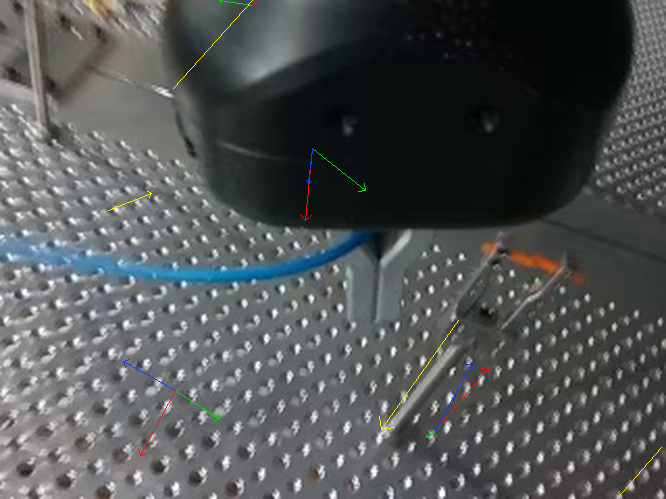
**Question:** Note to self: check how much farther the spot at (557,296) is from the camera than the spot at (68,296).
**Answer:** Around 10cm.

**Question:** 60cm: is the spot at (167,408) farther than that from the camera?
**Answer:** No.

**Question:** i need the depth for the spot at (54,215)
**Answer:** Around 40cm.

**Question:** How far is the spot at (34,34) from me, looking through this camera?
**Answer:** Around 38cm.

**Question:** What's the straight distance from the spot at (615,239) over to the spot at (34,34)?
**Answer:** Around 45cm.

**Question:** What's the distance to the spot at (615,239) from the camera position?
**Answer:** Around 53cm.

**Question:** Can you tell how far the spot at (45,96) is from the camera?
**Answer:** Around 42cm.

